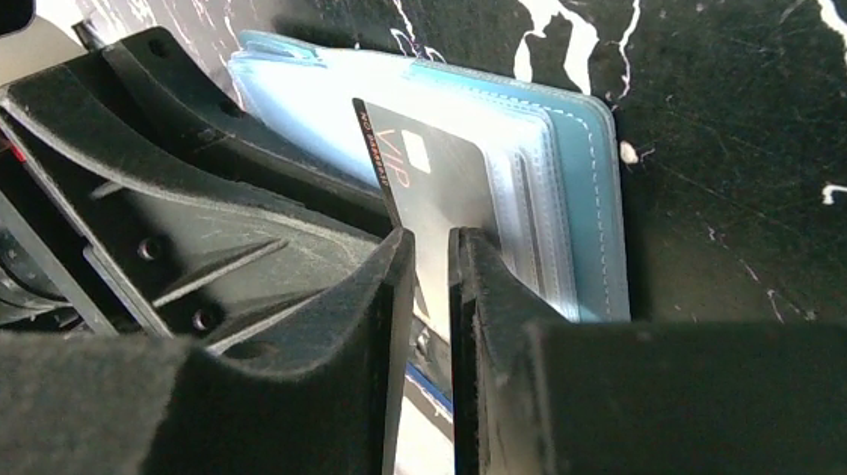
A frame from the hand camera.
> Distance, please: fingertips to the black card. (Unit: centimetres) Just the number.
1.7
